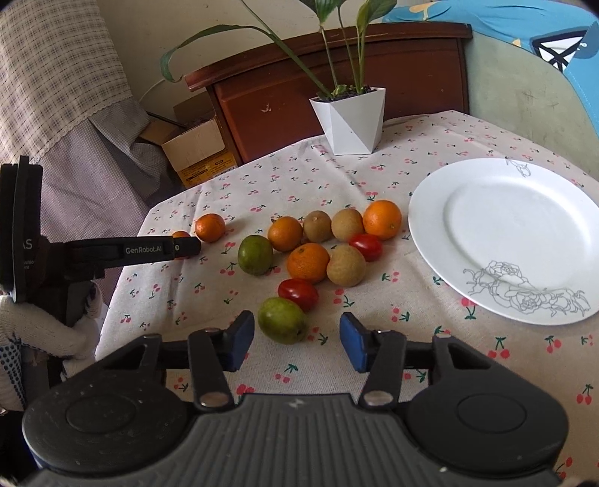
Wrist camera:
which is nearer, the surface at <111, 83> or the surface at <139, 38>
the surface at <111, 83>
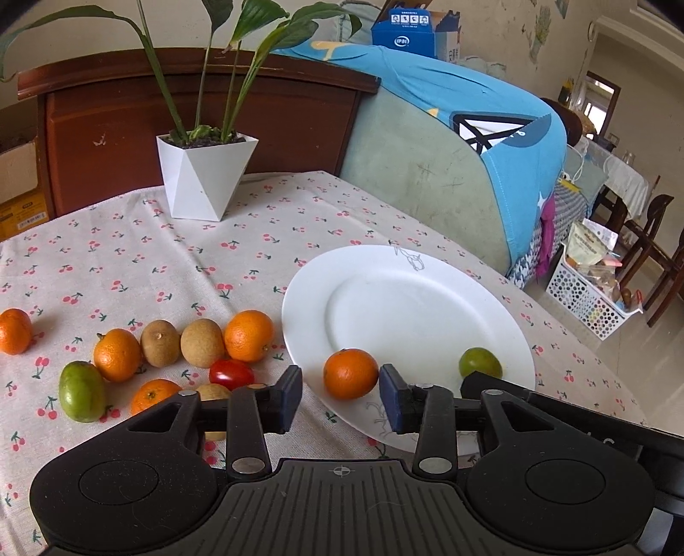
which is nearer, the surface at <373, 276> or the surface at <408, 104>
the surface at <373, 276>
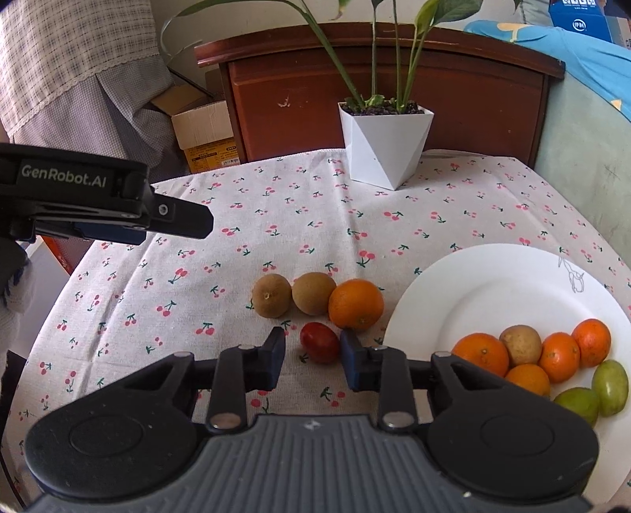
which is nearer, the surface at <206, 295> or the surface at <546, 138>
the surface at <206, 295>
